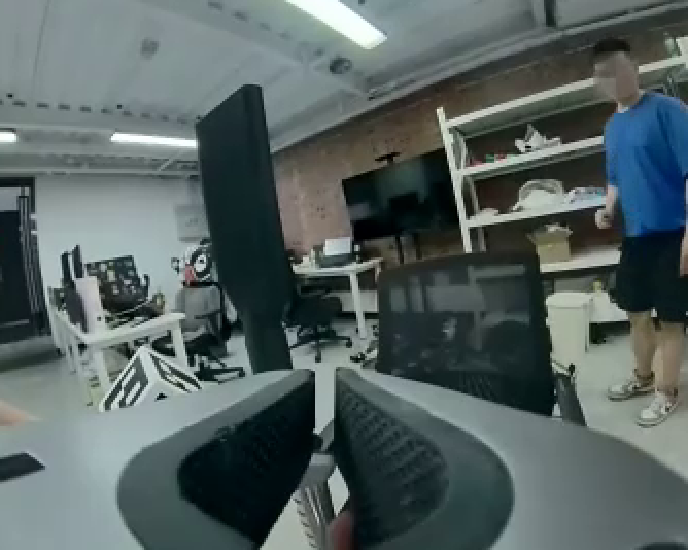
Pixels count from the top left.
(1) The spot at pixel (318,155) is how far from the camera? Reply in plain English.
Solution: Its depth is about 13.7 feet.
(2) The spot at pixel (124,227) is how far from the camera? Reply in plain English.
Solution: Its depth is about 15.1 feet.
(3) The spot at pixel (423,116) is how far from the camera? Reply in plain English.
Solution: Its depth is about 10.6 feet.
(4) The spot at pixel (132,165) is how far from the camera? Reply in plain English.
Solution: Its depth is about 14.6 feet.
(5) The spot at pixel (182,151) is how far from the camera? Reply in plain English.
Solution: Its depth is about 14.6 feet.
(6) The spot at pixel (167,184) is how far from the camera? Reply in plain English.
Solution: Its depth is about 17.0 feet.
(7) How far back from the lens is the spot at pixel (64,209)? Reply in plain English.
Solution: About 12.6 feet.
